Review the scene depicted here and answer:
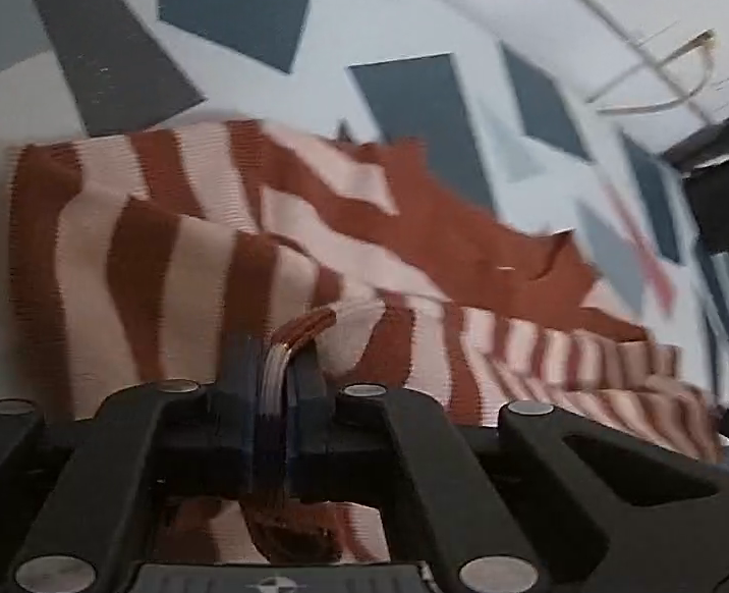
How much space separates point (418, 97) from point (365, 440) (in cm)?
27.4

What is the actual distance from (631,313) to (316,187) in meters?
0.287

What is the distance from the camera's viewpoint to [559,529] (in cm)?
8.0

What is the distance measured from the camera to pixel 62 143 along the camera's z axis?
18.1 centimetres

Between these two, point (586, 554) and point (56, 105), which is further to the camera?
point (56, 105)

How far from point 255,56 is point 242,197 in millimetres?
72

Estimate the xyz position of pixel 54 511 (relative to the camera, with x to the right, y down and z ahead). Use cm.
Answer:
(-3.0, 2.3, 7.1)

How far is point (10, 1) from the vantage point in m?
0.192

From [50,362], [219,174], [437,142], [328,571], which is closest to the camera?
[328,571]

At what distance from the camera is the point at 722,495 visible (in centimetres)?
7.5

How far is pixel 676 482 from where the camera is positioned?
0.271 ft

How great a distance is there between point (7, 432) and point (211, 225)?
120 millimetres

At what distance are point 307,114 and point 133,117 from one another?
82mm

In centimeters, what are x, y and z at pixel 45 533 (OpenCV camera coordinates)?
(-3.0, 2.4, 6.7)

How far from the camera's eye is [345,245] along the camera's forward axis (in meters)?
0.261

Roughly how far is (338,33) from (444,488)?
27.4 cm

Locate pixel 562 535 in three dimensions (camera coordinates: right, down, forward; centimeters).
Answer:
(2.2, 2.7, 8.0)

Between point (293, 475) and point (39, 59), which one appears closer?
point (293, 475)

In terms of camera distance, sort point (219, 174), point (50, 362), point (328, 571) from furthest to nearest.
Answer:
point (219, 174) > point (50, 362) > point (328, 571)

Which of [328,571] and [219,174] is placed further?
[219,174]

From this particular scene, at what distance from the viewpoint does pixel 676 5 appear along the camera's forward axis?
1.541 feet

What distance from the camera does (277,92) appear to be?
27.1 centimetres

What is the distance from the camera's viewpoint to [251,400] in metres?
0.110
